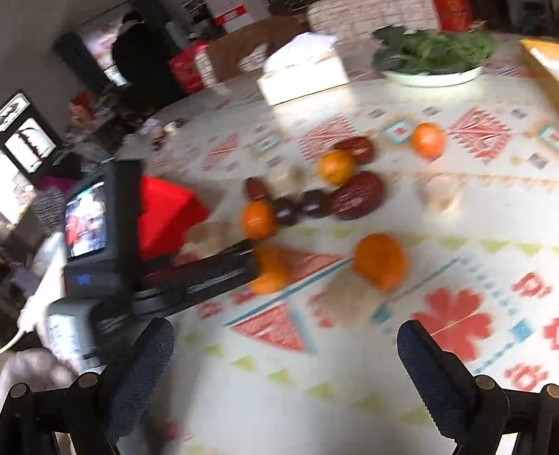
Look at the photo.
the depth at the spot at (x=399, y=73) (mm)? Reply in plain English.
The spot at (x=399, y=73) lies at roughly 334 millimeters from the camera.
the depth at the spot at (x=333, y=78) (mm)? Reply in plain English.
The spot at (x=333, y=78) lies at roughly 408 millimeters from the camera.
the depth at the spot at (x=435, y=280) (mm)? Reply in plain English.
The spot at (x=435, y=280) lies at roughly 165 millimeters from the camera.
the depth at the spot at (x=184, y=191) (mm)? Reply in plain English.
The spot at (x=184, y=191) lies at roughly 319 millimeters from the camera.
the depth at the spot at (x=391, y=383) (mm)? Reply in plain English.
The spot at (x=391, y=383) lies at roughly 137 millimeters from the camera.
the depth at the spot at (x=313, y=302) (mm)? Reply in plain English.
The spot at (x=313, y=302) lies at roughly 197 millimeters from the camera.
